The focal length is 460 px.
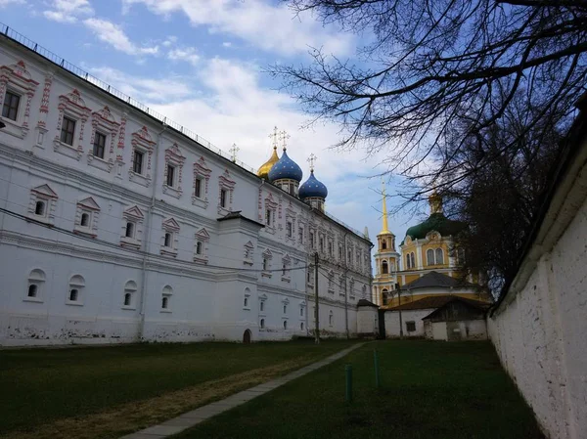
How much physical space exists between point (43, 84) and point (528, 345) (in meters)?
21.8

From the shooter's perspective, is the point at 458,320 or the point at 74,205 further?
the point at 458,320

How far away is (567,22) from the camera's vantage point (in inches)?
184

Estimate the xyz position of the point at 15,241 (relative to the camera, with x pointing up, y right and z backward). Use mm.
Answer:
(-876, -11333, -18828)

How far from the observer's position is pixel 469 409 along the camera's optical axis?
7.77 metres

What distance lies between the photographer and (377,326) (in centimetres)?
5219

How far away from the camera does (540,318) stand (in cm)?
526

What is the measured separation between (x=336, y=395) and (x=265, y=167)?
43.2m

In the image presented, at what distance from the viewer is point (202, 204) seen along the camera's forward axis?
98.3ft

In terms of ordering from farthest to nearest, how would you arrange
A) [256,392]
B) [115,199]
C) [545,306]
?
[115,199]
[256,392]
[545,306]

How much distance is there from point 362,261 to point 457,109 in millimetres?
52021

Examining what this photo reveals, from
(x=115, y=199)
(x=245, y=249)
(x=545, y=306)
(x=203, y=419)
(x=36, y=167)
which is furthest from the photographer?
(x=245, y=249)

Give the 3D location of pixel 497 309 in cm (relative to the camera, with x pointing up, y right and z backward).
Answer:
(-228, 517, -1171)

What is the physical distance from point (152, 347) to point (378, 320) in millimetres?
34855

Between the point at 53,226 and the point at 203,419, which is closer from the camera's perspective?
the point at 203,419

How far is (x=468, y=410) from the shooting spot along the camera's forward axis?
7.68m

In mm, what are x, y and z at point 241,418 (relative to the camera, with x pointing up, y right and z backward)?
(-3068, -805, -7109)

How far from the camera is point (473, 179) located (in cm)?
652

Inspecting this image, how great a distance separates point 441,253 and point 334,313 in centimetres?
2474

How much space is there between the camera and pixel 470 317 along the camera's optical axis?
35.9 meters

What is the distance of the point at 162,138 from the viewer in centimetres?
2739

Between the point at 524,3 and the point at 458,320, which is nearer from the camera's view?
the point at 524,3

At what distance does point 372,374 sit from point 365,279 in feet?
145
